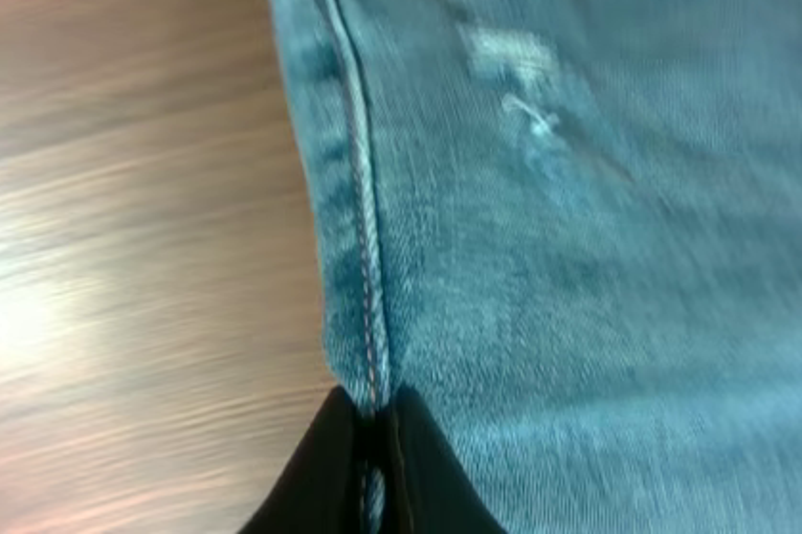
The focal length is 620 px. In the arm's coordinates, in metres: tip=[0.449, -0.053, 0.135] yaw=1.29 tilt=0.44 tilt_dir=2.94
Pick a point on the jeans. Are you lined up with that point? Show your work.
Jeans: at (632, 44)
Spot straight below the gripper: (384, 289)
Error right in the image ≈ 0.090 m
Error up in the image ≈ 0.089 m
Image right, in the arm's axes = (cos(yaw), sin(yaw)) = (cos(1.29), sin(1.29)) = (0.277, 0.961)
Image up, in the arm's axes = (-sin(yaw), cos(yaw)) = (-0.961, 0.277)
Move = error right × image right + error up × image up = 0.090 × (0.277, 0.961) + 0.089 × (-0.961, 0.277) = (-0.061, 0.111) m
Target = tip + move = (0.449, -0.053) + (-0.061, 0.111) = (0.388, 0.058) m
Distance to move = √((-0.061)² + 0.111²) = 0.127 m
Lined up (within 0.02 m)? 0.127 ≥ 0.02, so no
